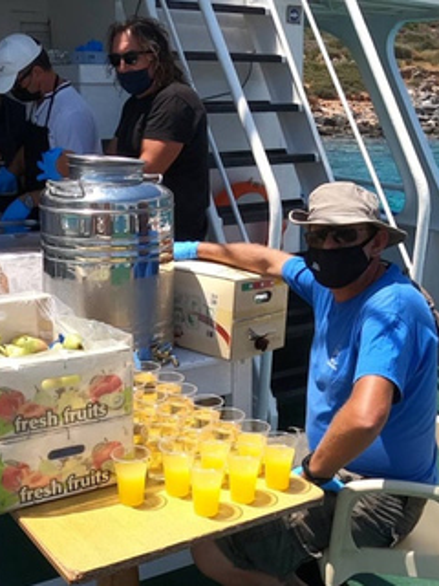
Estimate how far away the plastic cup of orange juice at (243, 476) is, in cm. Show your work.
Opposite edges: (244, 455), (241, 504)
Actual size ≈ 10.7 cm
Apparent size = sqrt((244 - 241)^2 + (504 - 455)^2) = 49 px
Focal length ≈ 800 px
Depth = focal length * actual size / apparent size = 800 * 10.7 / 49 = 174.7 cm
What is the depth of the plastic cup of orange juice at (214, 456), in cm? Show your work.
Opposite edges: (222, 440), (223, 473)
Actual size ≈ 7.4 cm
Apparent size = sqrt((223 - 222)^2 + (473 - 440)^2) = 33 px
Depth = focal length * actual size / apparent size = 800 * 7.4 / 33 = 179.4 cm
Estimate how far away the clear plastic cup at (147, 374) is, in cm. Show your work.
Opposite edges: (145, 360), (145, 387)
Actual size ≈ 7.4 cm
Apparent size = 387 - 360 = 27 px
Depth = focal length * actual size / apparent size = 800 * 7.4 / 27 = 219.3 cm
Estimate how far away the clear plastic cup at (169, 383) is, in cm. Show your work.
Opposite edges: (157, 378), (184, 378)
Actual size ≈ 7.9 cm
Apparent size = 184 - 157 = 27 px
Depth = focal length * actual size / apparent size = 800 * 7.9 / 27 = 234.1 cm
